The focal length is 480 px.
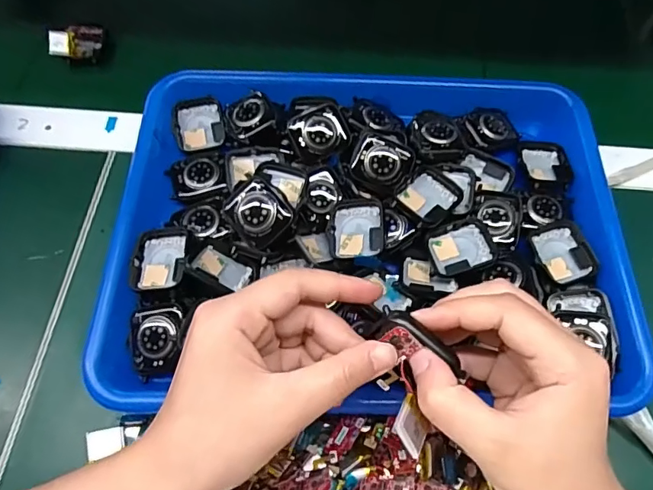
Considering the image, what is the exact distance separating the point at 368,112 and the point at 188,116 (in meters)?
0.136

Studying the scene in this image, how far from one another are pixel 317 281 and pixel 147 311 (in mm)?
134

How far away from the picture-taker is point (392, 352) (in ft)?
0.711

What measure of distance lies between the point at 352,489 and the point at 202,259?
160 mm

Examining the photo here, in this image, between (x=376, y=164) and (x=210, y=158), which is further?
(x=210, y=158)

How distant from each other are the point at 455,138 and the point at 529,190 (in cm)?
6.5

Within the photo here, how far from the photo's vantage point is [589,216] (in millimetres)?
320

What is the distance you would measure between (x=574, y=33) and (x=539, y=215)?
71.37 inches

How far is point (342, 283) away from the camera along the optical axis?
0.225 m

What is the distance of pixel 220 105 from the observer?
36.7 cm

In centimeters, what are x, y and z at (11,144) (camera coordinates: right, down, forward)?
(-24.5, -7.8, 38.9)

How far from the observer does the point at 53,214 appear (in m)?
0.382

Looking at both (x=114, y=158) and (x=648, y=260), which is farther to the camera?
(x=114, y=158)

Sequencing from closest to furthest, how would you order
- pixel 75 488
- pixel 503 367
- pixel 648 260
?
pixel 75 488 < pixel 503 367 < pixel 648 260

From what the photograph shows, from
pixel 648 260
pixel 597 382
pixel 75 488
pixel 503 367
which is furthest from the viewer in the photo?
pixel 648 260

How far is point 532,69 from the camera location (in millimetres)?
1819

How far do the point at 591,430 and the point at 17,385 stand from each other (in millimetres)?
335

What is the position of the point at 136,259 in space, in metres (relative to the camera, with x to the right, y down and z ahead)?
(-0.119, 0.009, 0.308)

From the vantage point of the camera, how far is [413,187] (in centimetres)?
32.5

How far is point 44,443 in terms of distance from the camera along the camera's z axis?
1.035 feet

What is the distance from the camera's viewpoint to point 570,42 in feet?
5.869

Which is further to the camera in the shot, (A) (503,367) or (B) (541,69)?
(B) (541,69)

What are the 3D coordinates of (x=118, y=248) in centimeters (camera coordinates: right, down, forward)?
(-12.9, 0.2, 30.7)
